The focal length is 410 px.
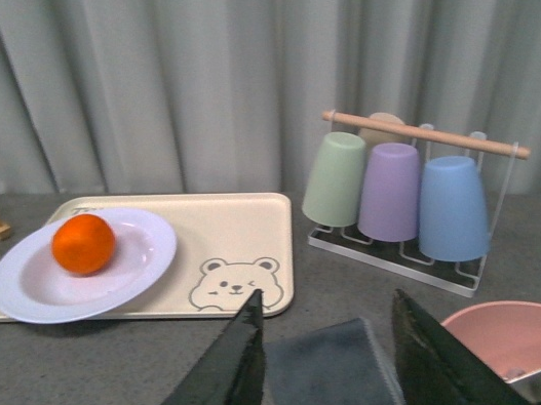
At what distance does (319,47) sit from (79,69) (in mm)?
378

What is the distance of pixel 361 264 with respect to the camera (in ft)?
1.834

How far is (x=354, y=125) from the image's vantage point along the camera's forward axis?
21.71 inches

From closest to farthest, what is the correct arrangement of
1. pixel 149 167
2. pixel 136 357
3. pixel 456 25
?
pixel 136 357, pixel 456 25, pixel 149 167

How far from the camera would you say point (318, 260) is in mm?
570

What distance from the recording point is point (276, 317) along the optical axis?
483 millimetres

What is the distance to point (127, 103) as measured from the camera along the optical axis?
25.67 inches

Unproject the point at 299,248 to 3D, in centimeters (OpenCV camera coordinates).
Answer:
(4.2, 6.7, 59.5)

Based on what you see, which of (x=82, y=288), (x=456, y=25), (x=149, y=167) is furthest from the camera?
(x=149, y=167)

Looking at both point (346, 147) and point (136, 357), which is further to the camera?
point (346, 147)

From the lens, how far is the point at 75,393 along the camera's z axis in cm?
40.7

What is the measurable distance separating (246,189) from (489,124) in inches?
17.19

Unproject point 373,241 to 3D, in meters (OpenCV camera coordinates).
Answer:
(0.148, 0.056, 0.584)

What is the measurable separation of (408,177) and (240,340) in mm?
430

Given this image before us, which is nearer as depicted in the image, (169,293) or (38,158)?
(169,293)

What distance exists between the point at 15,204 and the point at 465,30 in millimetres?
799

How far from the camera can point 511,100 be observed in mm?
663

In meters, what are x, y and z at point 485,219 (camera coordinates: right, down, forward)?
(0.248, 0.020, 0.460)

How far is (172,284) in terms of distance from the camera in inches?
21.17

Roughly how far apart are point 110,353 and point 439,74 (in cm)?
62.1

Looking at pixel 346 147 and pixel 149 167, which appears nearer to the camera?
pixel 346 147

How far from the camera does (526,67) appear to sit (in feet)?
2.073

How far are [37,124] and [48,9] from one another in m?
0.181
